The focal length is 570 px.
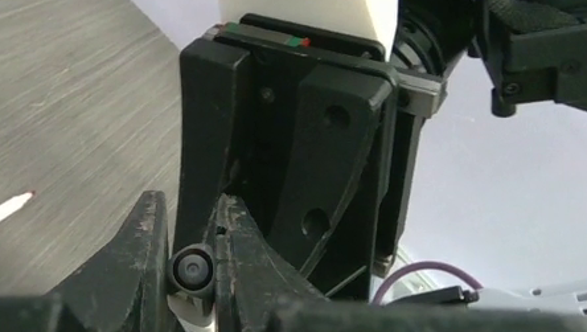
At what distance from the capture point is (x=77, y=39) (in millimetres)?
517

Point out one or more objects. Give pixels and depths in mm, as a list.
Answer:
- grey cap (191,271): 124 mm

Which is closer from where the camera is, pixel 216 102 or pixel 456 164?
pixel 216 102

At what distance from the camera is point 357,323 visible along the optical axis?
0.035 metres

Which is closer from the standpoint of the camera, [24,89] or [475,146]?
[24,89]

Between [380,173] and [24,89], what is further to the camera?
[24,89]

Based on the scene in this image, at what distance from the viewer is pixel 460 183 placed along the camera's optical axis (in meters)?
0.672

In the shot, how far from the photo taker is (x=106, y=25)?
1.860ft

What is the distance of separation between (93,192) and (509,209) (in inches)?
18.16

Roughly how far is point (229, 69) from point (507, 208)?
56.8 centimetres

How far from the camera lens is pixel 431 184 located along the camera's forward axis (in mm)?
679

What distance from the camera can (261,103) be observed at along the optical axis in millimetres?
182

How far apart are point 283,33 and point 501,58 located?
99 mm

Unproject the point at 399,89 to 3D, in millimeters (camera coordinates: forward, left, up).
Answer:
(168, -29, 22)

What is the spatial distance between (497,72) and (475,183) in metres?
0.450

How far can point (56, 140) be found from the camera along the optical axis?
1.391 feet

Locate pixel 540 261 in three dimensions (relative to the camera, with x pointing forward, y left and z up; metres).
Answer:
(0.693, -0.270, -0.105)

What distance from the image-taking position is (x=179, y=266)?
124mm
